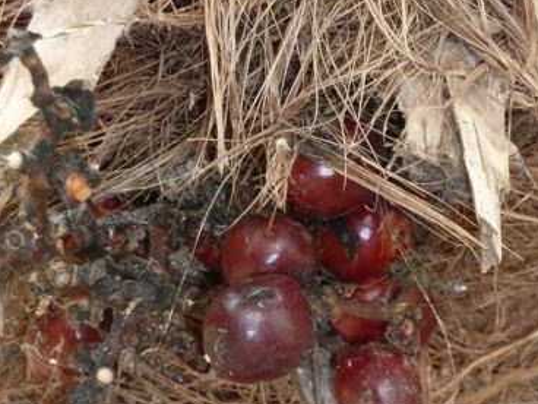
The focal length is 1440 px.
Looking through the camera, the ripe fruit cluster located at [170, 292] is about 323 mm away.
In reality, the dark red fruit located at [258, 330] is 24 mm wide.
